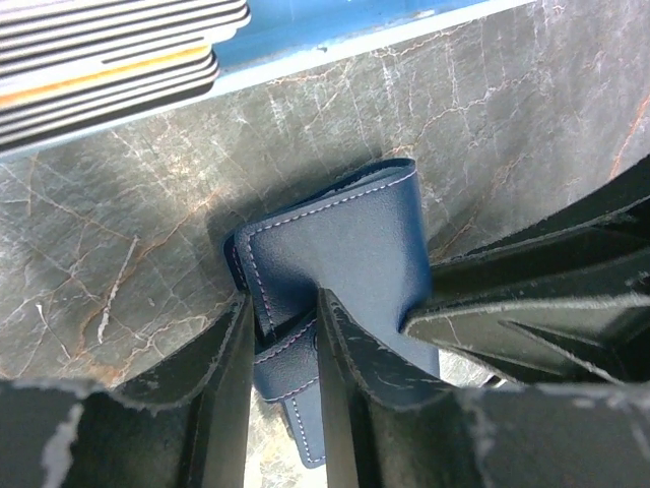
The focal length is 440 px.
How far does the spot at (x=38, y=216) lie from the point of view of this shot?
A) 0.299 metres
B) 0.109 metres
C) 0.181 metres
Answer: B
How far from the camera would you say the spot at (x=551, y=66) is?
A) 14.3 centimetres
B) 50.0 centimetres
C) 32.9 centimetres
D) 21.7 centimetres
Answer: D
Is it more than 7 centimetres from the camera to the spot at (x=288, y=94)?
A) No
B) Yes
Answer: B
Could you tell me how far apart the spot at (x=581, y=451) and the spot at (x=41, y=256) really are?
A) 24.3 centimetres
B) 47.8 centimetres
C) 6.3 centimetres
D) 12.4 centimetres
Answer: D
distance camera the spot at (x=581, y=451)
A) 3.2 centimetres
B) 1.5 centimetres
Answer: A
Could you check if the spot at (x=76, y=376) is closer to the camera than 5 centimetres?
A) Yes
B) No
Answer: B
